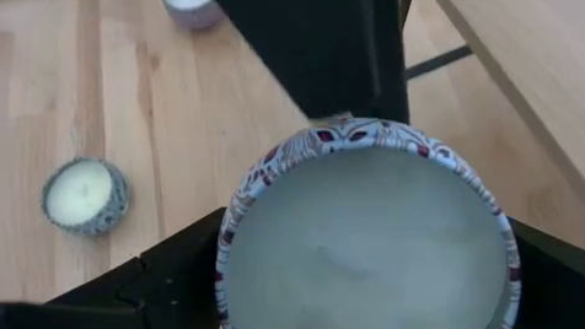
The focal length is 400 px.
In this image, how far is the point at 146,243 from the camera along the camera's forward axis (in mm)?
339

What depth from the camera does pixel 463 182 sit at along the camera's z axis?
0.07m

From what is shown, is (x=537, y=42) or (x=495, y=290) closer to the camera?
(x=495, y=290)

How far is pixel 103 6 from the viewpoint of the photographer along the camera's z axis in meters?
0.44

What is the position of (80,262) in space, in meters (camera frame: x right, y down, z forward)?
(-0.175, 0.081, 0.338)

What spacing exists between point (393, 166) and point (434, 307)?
31 mm

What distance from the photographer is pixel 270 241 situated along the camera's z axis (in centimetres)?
7.7

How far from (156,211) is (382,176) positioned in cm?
30.7

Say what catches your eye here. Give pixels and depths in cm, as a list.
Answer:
- patterned candle tin [368,248]: 7.7 cm

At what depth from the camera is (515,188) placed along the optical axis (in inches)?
12.87

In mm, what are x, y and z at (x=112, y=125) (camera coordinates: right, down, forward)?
(-170, -37, 383)

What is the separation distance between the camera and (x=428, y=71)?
37.4cm

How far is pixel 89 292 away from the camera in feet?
0.21

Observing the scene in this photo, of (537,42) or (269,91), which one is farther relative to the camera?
(269,91)

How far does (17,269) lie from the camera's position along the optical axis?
1.117 feet

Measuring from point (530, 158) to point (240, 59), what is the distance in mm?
284

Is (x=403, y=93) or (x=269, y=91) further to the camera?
(x=269, y=91)
